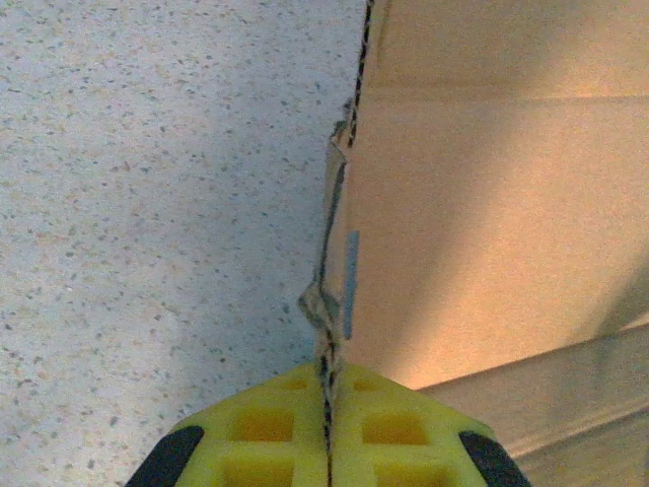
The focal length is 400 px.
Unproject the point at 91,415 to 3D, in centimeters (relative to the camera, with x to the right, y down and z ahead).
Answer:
(-10.6, 7.9, 17.8)

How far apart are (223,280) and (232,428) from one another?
0.149m

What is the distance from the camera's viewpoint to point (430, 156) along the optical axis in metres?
0.161

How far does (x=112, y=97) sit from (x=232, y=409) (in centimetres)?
20.8

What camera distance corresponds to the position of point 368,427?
0.070 meters

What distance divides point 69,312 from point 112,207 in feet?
0.181

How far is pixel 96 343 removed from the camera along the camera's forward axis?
18.5cm

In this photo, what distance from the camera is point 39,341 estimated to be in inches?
7.05

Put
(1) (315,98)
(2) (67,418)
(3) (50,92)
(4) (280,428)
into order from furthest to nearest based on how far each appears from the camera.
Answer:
(1) (315,98)
(3) (50,92)
(2) (67,418)
(4) (280,428)

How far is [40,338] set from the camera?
0.179 metres

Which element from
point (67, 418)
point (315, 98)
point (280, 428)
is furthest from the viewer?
point (315, 98)

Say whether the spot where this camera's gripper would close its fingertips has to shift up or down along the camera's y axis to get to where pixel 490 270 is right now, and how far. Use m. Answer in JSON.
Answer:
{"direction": "up", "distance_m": 0.021}

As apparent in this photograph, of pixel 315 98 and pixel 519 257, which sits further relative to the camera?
pixel 315 98

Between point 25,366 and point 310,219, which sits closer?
point 25,366

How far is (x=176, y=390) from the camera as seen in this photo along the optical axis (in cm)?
19.0

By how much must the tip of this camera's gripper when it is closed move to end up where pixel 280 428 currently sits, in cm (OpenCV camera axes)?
(-0.9, -0.1, -2.2)

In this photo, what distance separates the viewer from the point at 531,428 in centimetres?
23.0

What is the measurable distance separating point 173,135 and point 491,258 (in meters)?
0.181

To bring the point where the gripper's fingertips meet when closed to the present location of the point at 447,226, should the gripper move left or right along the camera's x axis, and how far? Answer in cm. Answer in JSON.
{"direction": "right", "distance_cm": 5.4}

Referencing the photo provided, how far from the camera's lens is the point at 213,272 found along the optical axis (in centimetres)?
20.7

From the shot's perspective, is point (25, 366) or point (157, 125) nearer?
point (25, 366)

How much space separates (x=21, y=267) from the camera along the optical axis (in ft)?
0.604

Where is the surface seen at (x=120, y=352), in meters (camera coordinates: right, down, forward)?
(-0.097, 0.052, 0.187)

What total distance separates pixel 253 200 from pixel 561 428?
0.229 m

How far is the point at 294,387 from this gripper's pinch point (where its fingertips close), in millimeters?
17

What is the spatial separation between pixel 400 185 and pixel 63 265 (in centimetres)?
16.3

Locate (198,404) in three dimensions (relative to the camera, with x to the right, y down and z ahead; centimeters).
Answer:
(-6.1, 7.8, 19.1)
